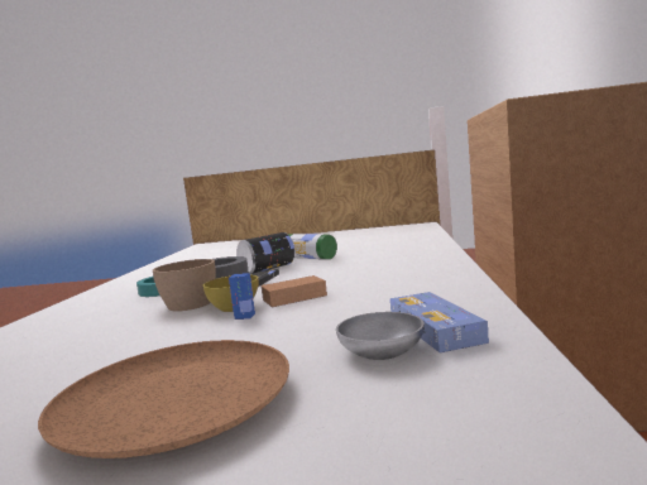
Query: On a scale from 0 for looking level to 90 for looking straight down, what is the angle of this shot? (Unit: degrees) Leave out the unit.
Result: 8
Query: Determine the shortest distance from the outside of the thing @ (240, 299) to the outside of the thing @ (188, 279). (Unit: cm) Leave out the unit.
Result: 9.0
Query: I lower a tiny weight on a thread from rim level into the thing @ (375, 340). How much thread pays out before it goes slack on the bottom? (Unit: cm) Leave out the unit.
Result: 2.6
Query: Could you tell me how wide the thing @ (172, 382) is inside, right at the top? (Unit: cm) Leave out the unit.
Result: 21.2
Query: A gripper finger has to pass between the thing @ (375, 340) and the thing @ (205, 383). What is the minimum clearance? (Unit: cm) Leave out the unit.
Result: 6.0
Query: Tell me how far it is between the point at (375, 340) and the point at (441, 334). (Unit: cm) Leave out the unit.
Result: 7.4
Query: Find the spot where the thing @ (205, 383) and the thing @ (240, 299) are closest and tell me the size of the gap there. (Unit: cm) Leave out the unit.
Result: 13.9
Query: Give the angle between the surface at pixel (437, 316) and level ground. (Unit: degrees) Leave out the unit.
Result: 0
